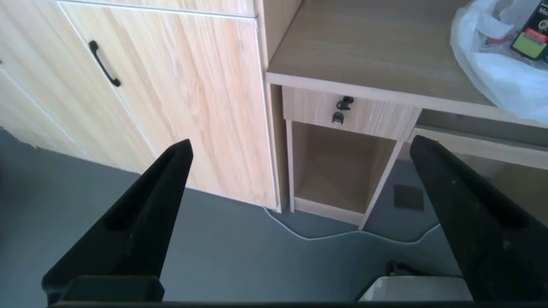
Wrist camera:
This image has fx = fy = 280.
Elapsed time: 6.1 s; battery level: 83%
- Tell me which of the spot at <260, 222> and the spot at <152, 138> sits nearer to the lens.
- The spot at <152, 138>.
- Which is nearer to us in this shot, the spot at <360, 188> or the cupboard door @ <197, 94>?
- The cupboard door @ <197, 94>.
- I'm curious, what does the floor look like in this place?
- The floor is a plain, smooth dark grey surface.
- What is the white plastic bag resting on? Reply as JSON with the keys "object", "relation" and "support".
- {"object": "white plastic bag", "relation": "on", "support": "wooden desk"}
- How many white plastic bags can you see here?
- There is one white plastic bag.
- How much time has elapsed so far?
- 6.1 s
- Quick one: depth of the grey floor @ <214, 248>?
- 106.9 cm.
